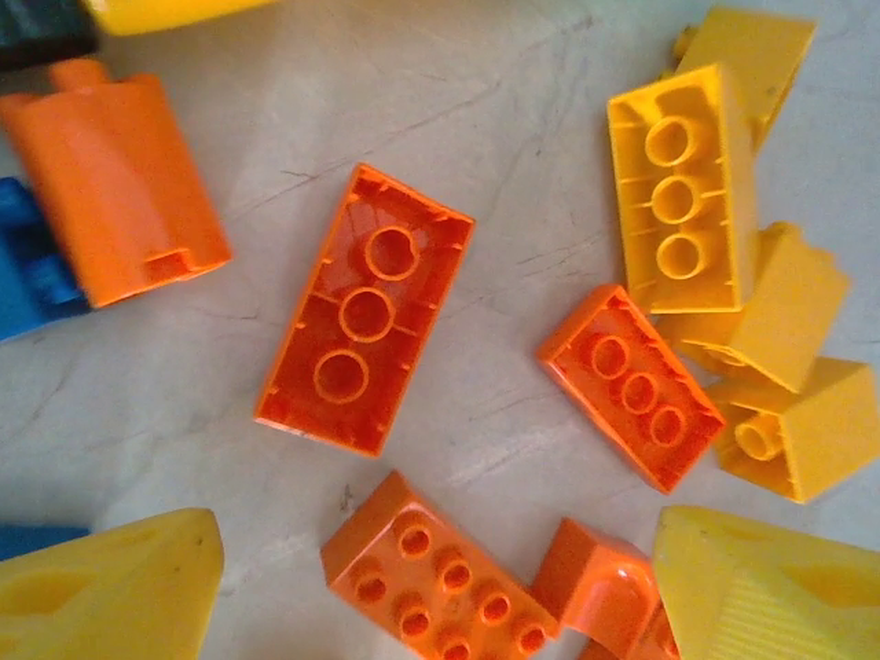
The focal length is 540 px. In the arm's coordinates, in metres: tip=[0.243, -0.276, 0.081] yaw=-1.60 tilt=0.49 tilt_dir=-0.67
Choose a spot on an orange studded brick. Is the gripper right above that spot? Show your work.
Orange studded brick: pixel (437, 586)
Going straight down, the gripper lands at: (384, 466)
Error right in the image ≈ 0.016 m
Error up in the image ≈ -0.036 m
Image right, in the arm's axes = (cos(yaw), sin(yaw)) = (cos(-1.60), sin(-1.60)) = (-0.029, -1.000)
Image up, in the arm's axes = (-sin(yaw), cos(yaw)) = (1.000, -0.029)
Move = error right × image right + error up × image up = 0.016 × (-0.029, -1.000) + (-0.036) × (1.000, -0.029) = (-0.036, -0.015) m
New position = tip + move = (0.243, -0.276) + (-0.036, -0.015) = (0.207, -0.291) m
Distance to move = √((-0.036)² + (-0.015)²) = 0.039 m
Lined up (within 0.02 m)? 0.039 ≥ 0.02, so no
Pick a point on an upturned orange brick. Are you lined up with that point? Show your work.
Upturned orange brick: pixel (366, 310)
Going straight down, the gripper lands at: (384, 466)
Error right in the image ≈ -0.003 m
Error up in the image ≈ 0.038 m
Image right, in the arm's axes = (cos(yaw), sin(yaw)) = (cos(-1.60), sin(-1.60)) = (-0.029, -1.000)
Image up, in the arm's axes = (-sin(yaw), cos(yaw)) = (1.000, -0.029)
Move = error right × image right + error up × image up = -0.003 × (-0.029, -1.000) + 0.038 × (1.000, -0.029) = (0.038, 0.002) m
New position = tip + move = (0.243, -0.276) + (0.038, 0.002) = (0.281, -0.274) m
Distance to move = √(0.038² + 0.002²) = 0.038 m
Lined up (within 0.02 m)? 0.038 ≥ 0.02, so no
